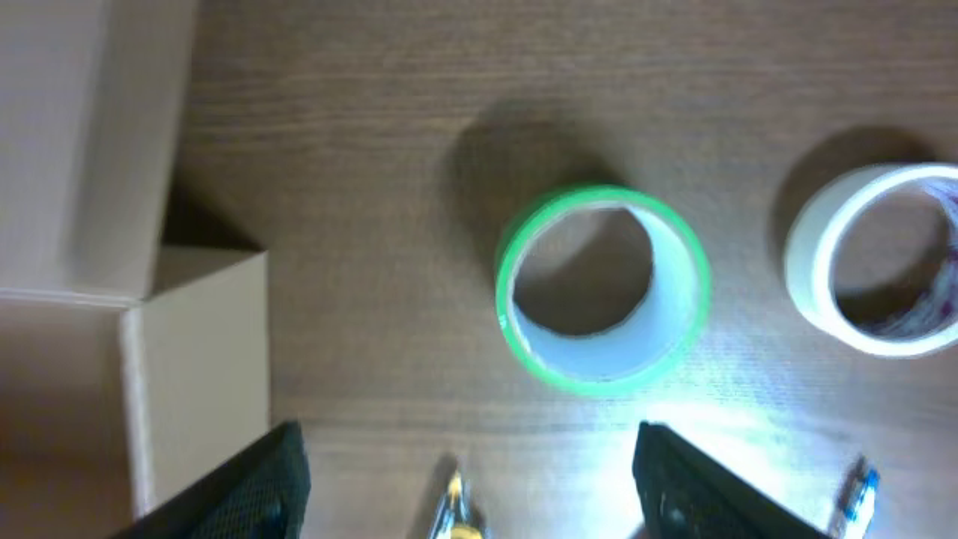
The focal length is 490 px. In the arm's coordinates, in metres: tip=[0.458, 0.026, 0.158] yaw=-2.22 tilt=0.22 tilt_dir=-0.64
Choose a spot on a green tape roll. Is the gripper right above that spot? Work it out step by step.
Green tape roll: pixel (600, 364)
Going straight down, the gripper lands at: (476, 271)
Error right in the image ≈ 0.058 m
Error up in the image ≈ -0.036 m
Image right, in the arm's axes = (cos(yaw), sin(yaw)) = (cos(-2.22), sin(-2.22)) = (-0.605, -0.797)
Image up, in the arm's axes = (-sin(yaw), cos(yaw)) = (0.797, -0.605)
Move = error right × image right + error up × image up = 0.058 × (-0.605, -0.797) + (-0.036) × (0.797, -0.605) = (-0.064, -0.024) m
New position = tip + move = (0.458, 0.026) + (-0.064, -0.024) = (0.394, 0.002) m
Length of the move = √((-0.064)² + (-0.024)²) = 0.068 m
Lined up (within 0.02 m)? 0.068 ≥ 0.02, so no
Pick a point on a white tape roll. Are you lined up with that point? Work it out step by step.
White tape roll: pixel (919, 330)
Going straight down, the gripper lands at: (476, 271)
Error right in the image ≈ 0.220 m
Error up in the image ≈ -0.023 m
Image right, in the arm's axes = (cos(yaw), sin(yaw)) = (cos(-2.22), sin(-2.22)) = (-0.605, -0.797)
Image up, in the arm's axes = (-sin(yaw), cos(yaw)) = (0.797, -0.605)
Move = error right × image right + error up × image up = 0.220 × (-0.605, -0.797) + (-0.023) × (0.797, -0.605) = (-0.151, -0.161) m
New position = tip + move = (0.458, 0.026) + (-0.151, -0.161) = (0.307, -0.135) m
Length of the move = √((-0.151)² + (-0.161)²) = 0.221 m
Lined up (within 0.02 m)? 0.221 ≥ 0.02, so no
